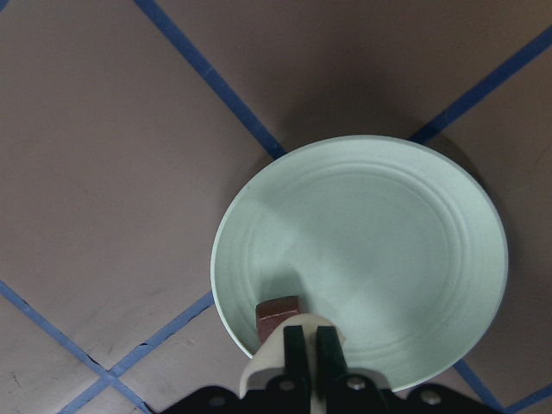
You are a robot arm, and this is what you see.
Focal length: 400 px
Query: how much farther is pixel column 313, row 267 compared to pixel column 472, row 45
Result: Seen from the camera, pixel column 313, row 267 lies further off than pixel column 472, row 45 by about 54 millimeters.
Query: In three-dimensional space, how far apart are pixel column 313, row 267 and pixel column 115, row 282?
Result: The distance of pixel column 313, row 267 from pixel column 115, row 282 is about 156 millimeters.
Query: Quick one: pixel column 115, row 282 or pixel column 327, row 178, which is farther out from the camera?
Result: Between pixel column 115, row 282 and pixel column 327, row 178, the one that lies farther from the camera is pixel column 115, row 282.
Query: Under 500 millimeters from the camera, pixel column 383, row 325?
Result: yep
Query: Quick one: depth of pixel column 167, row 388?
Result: The depth of pixel column 167, row 388 is 346 millimeters.
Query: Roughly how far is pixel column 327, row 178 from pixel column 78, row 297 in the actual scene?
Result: Straight-line distance, pixel column 327, row 178 to pixel column 78, row 297: 221 millimeters.
